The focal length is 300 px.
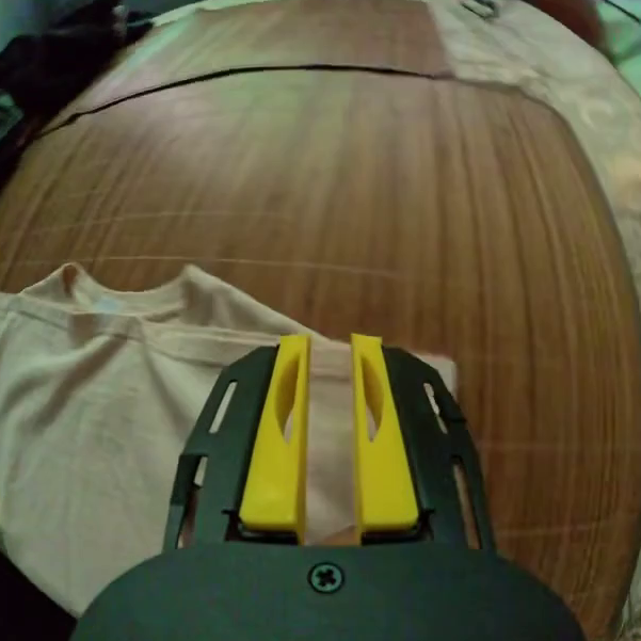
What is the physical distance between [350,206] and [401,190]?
50mm

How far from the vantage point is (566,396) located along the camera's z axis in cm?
16.6

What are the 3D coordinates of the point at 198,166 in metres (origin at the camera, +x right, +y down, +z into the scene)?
(-0.129, -0.165, 0.283)

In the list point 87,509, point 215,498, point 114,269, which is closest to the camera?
point 215,498

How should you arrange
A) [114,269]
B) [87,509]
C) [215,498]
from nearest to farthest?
[215,498] → [87,509] → [114,269]

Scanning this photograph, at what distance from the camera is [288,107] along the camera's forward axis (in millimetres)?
312

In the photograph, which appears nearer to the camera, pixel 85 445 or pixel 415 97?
pixel 85 445

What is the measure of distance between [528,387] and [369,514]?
17.8 centimetres

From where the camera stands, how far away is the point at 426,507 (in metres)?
0.06

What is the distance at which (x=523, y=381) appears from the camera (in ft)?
0.57

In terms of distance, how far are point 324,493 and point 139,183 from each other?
1.185 ft

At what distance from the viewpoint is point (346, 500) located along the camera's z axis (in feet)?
0.54

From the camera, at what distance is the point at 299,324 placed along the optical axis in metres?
0.20

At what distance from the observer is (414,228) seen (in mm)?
228

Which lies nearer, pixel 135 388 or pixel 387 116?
pixel 135 388

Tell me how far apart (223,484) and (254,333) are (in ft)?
0.48

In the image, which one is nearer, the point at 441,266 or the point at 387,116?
the point at 441,266

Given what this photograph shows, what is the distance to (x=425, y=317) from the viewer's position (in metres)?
0.20

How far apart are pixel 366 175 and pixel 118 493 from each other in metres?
0.34

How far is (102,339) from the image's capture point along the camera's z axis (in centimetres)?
21.3

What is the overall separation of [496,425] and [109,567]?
1.085ft

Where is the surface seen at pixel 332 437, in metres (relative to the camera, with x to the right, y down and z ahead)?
(0.007, 0.075, 0.182)

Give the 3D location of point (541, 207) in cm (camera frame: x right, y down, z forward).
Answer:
(21.0, -11.5, 23.0)
